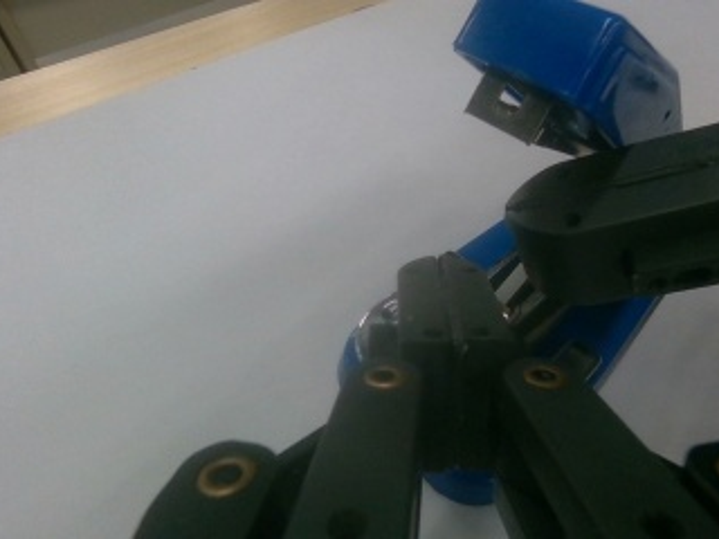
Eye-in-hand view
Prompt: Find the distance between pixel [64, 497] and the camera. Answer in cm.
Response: 11.9 cm.

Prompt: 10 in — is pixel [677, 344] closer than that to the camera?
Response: Yes.

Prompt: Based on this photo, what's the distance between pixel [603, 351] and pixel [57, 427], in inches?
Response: 5.7 in.

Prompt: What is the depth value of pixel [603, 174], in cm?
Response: 8.1 cm.

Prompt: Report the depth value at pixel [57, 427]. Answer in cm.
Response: 13.0 cm.

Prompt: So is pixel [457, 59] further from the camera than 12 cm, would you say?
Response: Yes.

